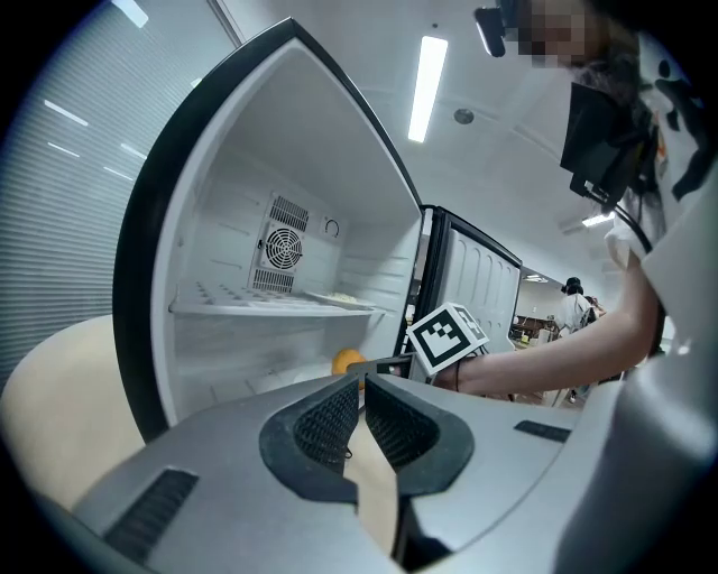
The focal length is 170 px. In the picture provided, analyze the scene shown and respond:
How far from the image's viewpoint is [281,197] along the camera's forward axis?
289 mm

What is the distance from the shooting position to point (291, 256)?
32.9 cm

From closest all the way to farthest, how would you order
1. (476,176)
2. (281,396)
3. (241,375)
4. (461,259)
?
(281,396), (241,375), (461,259), (476,176)

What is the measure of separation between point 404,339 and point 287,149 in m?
0.414

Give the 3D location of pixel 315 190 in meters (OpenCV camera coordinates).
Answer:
(-0.091, -0.202, 0.315)

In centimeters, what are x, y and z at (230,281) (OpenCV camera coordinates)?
(-21.9, -1.0, 24.6)

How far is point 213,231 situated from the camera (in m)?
0.206

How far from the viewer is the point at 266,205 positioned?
10.64 inches

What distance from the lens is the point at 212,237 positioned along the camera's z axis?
8.14 inches

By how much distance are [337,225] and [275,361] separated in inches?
14.19

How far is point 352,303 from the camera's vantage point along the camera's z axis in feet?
0.946

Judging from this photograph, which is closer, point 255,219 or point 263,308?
point 263,308

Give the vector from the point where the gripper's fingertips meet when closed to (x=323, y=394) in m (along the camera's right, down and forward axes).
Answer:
(-0.027, 0.001, -0.033)

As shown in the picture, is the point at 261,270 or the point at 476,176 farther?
the point at 476,176

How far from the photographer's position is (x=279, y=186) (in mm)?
279

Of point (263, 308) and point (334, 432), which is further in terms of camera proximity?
point (263, 308)

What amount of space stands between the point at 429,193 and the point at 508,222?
5.073 ft

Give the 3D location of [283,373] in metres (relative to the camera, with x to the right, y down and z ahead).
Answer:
(-0.156, 0.175, 0.306)

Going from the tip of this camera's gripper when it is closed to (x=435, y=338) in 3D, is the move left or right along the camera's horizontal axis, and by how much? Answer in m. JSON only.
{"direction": "right", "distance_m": 0.081}

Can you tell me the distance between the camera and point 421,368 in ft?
0.614

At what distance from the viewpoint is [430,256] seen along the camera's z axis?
0.342m

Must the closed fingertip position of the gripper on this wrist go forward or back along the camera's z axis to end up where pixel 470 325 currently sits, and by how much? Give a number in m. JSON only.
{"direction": "forward", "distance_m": 0.067}

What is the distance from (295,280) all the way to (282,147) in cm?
25.3

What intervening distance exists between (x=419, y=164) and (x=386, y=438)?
3.513 metres

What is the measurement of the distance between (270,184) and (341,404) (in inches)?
13.81

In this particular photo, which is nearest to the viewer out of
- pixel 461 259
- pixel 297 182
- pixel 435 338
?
pixel 435 338

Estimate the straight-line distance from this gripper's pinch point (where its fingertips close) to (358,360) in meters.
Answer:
0.229
